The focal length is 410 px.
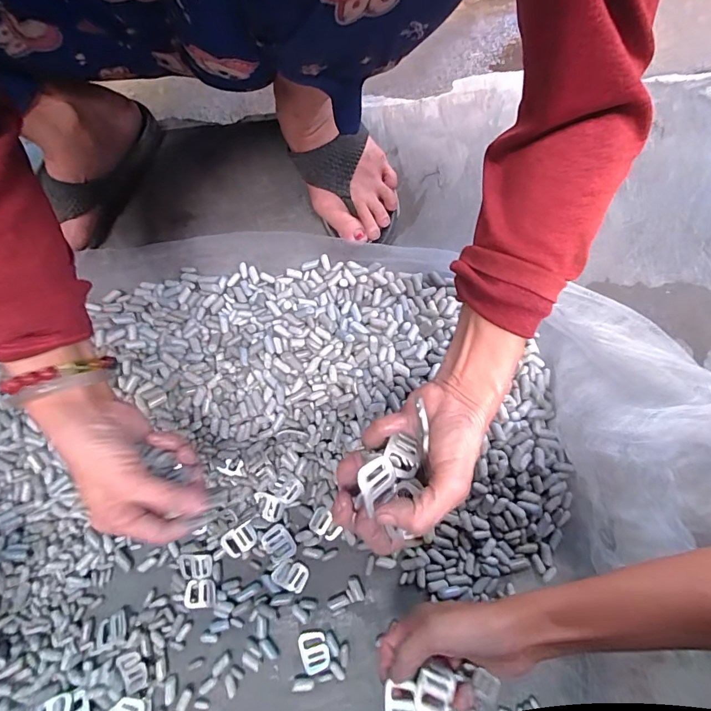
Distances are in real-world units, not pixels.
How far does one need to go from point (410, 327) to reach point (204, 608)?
1.133 ft

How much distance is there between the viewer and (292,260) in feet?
1.537

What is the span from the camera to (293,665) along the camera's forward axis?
0.415 meters

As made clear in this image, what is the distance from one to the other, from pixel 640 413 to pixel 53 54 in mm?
579

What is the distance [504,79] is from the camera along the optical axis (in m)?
0.467

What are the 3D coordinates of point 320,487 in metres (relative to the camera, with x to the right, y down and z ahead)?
(-0.036, 0.136, 0.440)

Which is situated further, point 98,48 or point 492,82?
point 492,82

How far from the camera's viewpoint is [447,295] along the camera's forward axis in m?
0.439

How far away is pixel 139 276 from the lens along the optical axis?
47.5cm

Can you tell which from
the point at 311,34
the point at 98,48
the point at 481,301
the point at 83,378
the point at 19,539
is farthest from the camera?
the point at 19,539

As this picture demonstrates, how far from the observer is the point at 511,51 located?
2.107 feet

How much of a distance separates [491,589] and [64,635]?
0.415m

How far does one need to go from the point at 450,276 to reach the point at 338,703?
428 mm

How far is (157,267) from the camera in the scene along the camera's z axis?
47.6 cm

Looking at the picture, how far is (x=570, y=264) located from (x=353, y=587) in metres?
0.360

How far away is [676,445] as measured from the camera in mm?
333

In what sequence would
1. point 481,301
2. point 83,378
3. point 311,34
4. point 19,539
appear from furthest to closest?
point 19,539 > point 83,378 > point 481,301 > point 311,34

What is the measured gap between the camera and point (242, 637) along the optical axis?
422 millimetres

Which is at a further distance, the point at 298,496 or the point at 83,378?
the point at 298,496

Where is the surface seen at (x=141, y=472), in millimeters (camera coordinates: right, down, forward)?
(-148, 81, 302)

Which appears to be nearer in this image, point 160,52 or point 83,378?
point 83,378

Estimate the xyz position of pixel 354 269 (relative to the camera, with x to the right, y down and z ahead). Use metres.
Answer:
(0.000, -0.096, 0.454)

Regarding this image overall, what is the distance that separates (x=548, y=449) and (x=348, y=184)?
1.138 ft
